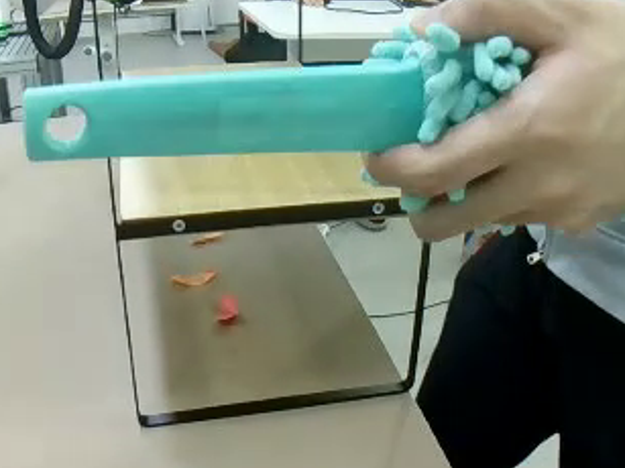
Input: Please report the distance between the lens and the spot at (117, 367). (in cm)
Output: around 57.1 cm
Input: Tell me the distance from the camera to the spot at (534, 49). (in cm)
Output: around 25.4 cm
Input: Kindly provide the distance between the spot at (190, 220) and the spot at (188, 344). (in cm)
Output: around 18.8 cm
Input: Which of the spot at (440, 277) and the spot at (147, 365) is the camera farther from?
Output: the spot at (440, 277)
